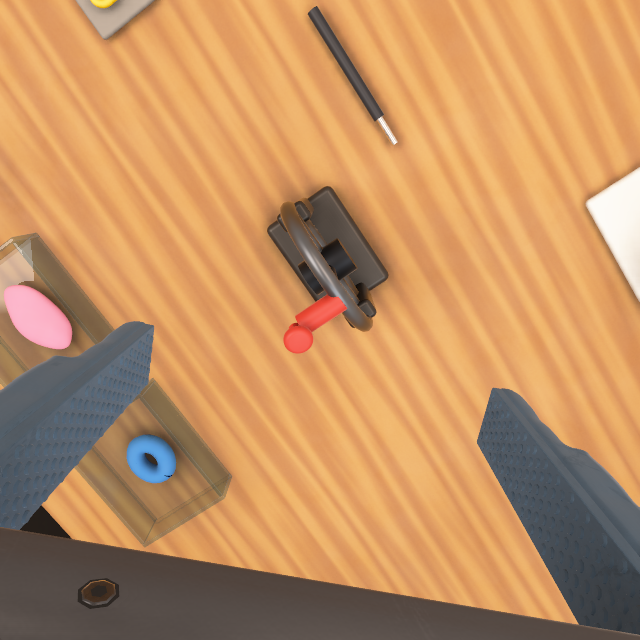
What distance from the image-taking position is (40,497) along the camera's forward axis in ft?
0.417

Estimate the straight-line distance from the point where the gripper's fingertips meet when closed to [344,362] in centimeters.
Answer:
31.4

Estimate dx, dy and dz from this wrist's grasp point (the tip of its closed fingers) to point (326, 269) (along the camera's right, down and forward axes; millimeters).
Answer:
(4, -58, 148)

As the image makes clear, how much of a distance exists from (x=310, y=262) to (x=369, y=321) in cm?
6.8

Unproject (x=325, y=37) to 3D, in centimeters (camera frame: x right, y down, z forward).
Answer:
(0.4, -23.0, 44.0)

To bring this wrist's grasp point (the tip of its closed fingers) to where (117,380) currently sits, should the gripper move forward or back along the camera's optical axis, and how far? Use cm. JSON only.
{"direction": "back", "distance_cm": 3.9}

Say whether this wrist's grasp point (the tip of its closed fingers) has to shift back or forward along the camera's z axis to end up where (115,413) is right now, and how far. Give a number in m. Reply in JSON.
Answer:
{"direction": "back", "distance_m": 0.033}

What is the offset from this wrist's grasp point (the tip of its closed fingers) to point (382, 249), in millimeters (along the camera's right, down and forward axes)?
(57, -89, 285)

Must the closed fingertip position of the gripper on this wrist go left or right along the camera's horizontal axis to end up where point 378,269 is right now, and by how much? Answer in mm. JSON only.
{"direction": "right", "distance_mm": 52}

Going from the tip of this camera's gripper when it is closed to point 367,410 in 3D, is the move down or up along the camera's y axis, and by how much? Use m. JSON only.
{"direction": "down", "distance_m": 0.064}

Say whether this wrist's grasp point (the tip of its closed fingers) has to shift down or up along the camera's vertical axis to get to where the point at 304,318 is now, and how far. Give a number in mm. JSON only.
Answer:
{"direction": "up", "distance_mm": 26}

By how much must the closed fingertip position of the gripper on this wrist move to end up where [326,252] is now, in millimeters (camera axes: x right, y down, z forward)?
(5, -75, 192)

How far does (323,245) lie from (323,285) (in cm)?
10.2

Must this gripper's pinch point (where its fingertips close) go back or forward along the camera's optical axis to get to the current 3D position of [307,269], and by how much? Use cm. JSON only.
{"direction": "forward", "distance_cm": 19.4}

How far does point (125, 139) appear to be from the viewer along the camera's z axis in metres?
0.472

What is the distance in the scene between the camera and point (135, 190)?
482 millimetres

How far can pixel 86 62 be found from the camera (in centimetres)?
45.6

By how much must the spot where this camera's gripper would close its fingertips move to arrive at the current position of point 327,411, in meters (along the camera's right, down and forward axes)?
(0.008, 0.065, 0.326)

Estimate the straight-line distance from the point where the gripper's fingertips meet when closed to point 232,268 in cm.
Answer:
31.1

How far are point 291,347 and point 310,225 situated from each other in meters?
0.125
